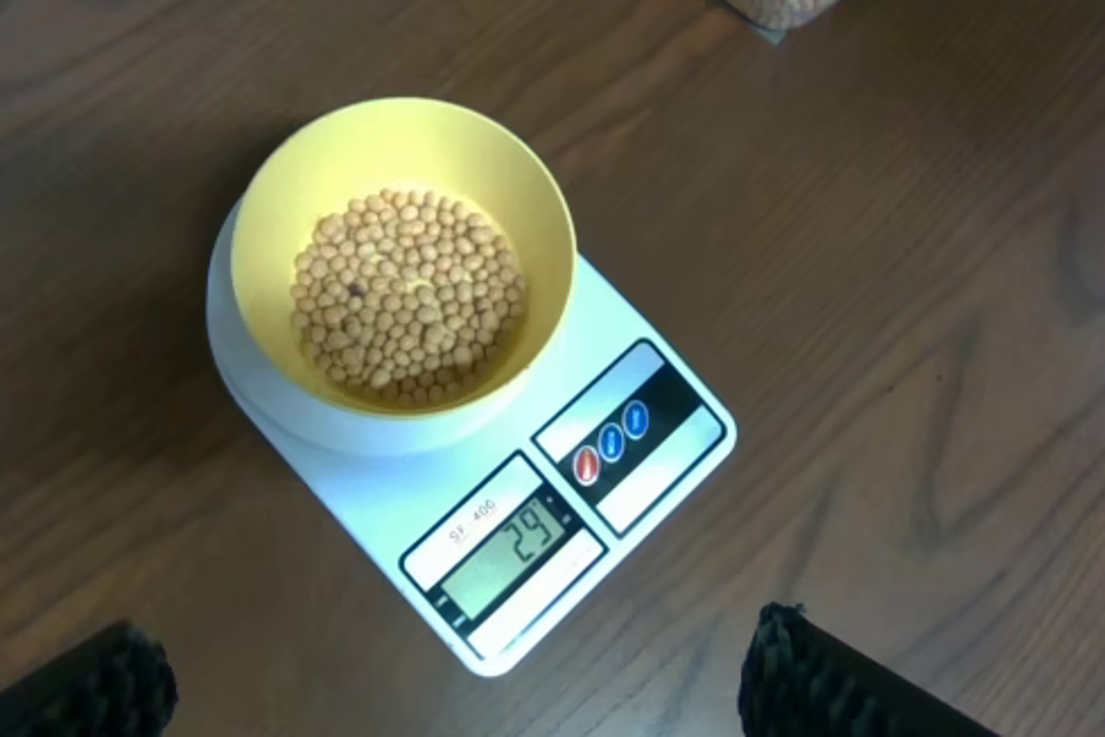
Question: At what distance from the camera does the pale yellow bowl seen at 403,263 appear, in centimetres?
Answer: around 29.1 centimetres

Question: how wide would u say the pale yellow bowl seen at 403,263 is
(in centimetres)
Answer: around 11.7 centimetres

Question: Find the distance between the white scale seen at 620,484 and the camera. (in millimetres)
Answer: around 303 millimetres

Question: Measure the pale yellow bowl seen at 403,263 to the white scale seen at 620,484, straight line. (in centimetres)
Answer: around 12.6 centimetres

